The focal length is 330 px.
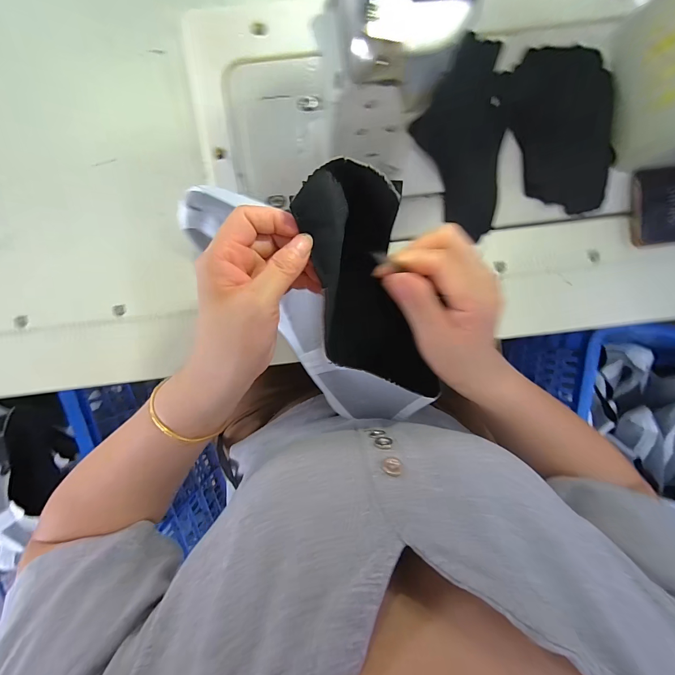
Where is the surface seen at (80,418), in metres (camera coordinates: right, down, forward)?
(-0.392, 0.124, 0.499)

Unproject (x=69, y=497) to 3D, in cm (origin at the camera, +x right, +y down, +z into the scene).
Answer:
(-21.0, 12.6, 25.6)

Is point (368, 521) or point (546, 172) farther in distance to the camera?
point (546, 172)

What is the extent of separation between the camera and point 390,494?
0.184 metres

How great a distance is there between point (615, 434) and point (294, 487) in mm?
839

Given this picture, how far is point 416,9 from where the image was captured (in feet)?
0.499

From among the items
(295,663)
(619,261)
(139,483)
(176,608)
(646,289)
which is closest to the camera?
(295,663)

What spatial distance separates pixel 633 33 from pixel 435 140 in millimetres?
179

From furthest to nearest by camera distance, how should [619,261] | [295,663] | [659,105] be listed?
[619,261]
[659,105]
[295,663]

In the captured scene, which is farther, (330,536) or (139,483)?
(139,483)

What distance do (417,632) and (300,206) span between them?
237mm

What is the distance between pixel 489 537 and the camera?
17.3cm

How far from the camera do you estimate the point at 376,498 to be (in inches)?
7.16

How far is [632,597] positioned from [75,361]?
20.75 inches

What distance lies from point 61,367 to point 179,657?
374mm

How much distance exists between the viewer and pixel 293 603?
0.154 m

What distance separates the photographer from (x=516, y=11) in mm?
313

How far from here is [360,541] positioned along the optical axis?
0.541ft

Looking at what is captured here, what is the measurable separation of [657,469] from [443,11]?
3.013 ft

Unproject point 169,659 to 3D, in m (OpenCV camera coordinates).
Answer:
(-0.076, 0.147, 0.149)

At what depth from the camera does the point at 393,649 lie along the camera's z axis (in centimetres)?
14.9

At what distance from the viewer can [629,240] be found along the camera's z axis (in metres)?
0.344

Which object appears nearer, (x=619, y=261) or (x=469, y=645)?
(x=469, y=645)
